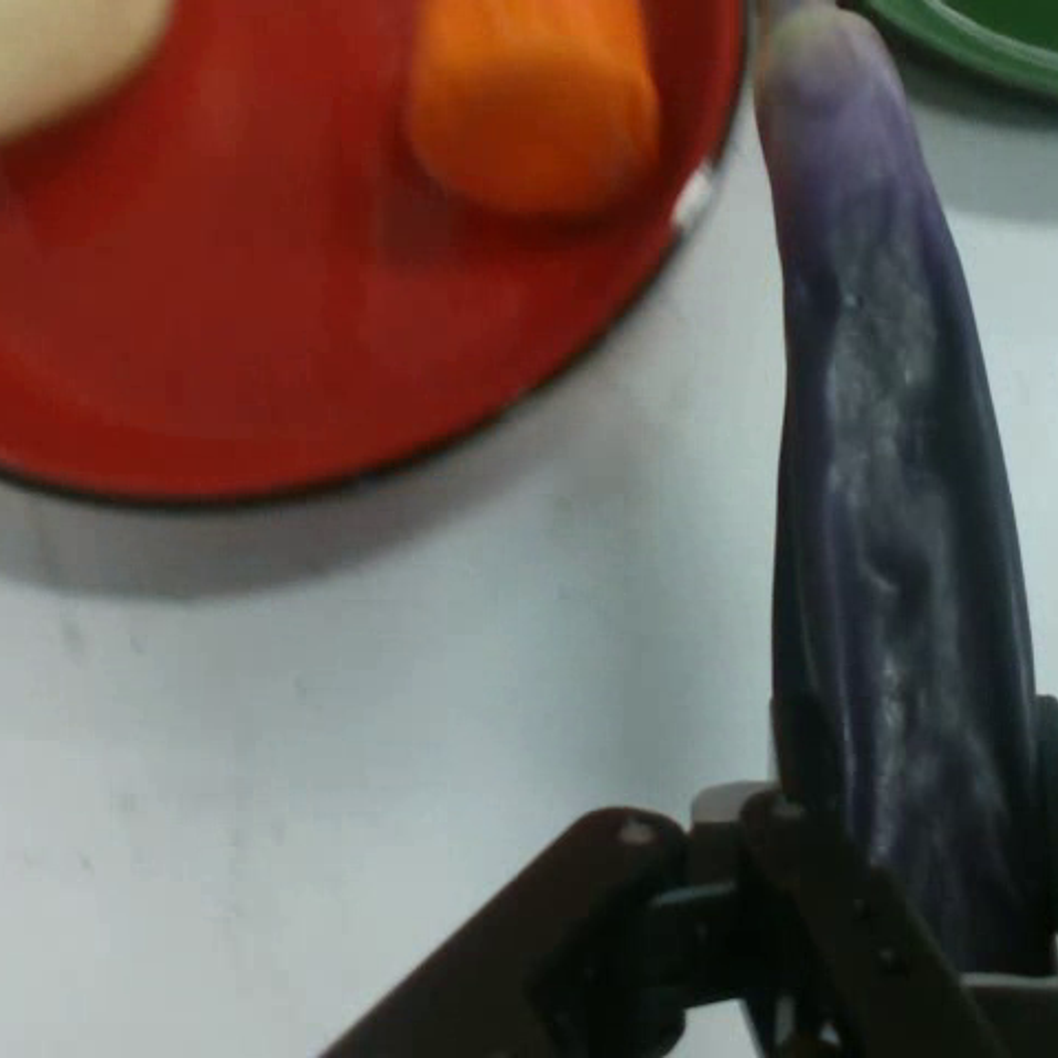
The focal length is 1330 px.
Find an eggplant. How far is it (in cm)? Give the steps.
Pixel: (902, 640)
Endpoints: (780, 497), (1006, 479)
Size in pixels = sqrt((1006 - 780)^2 + (497 - 479)^2) = 227 px
Actual size: about 3.0 cm
Distance = focal length * actual size / size in pixels = 1330 * 3.0 / 227 = 17.6 cm
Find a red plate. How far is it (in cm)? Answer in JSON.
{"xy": [245, 307], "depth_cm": 33.8}
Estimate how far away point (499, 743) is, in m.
0.308
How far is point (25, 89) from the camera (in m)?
0.322
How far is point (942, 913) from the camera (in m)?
0.154
